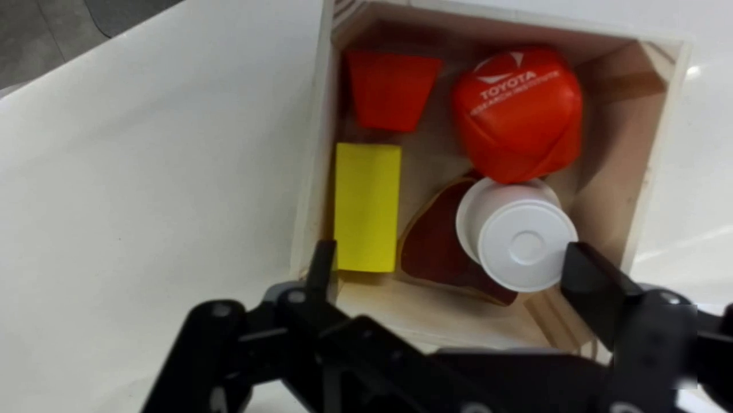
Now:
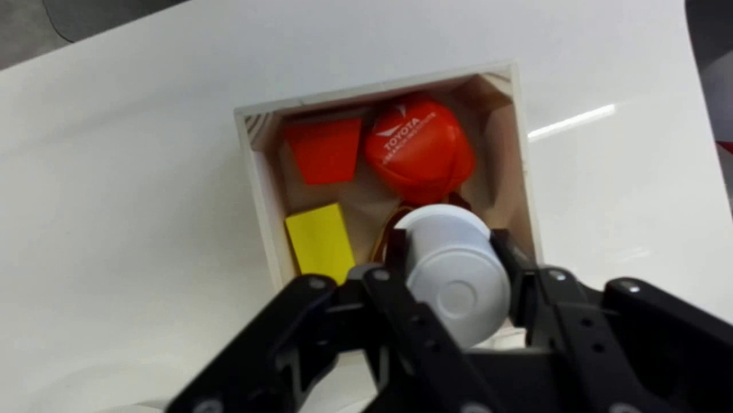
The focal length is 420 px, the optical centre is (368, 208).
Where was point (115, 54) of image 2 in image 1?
[150, 44]
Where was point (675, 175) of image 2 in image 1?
out of view
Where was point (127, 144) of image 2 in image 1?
[168, 141]
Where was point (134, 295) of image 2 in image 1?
[186, 300]
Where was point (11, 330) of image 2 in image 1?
[72, 336]
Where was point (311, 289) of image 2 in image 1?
on the gripper
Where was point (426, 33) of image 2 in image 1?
out of view
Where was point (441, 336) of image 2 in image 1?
on the gripper
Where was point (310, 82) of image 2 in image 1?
hidden
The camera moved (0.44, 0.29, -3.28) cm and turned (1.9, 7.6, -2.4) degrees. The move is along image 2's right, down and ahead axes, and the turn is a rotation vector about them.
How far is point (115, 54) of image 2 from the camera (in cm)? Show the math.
Same point in image 1: (150, 44)
Lens distortion: small
Corrected for the turn = (150, 44) rotated by (-1.9, -7.6, 2.4) degrees = (85, 36)
Disparity in x = 85 - 115 = -30 px
Pixels from centre = 85 - 368 = -283 px
Depth = (focal length × move right - pixels from centre × move ahead) / disparity = (420 × 0.44 - (-283) × (-3.28)) / (-30) = (184.8 - 928.24) / (-30) = -743.44 / (-30) = 24.8 cm
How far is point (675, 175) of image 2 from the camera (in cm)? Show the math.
Same point in image 1: out of view, so can't triangulate
Depth by eye ≈ 26.3 cm
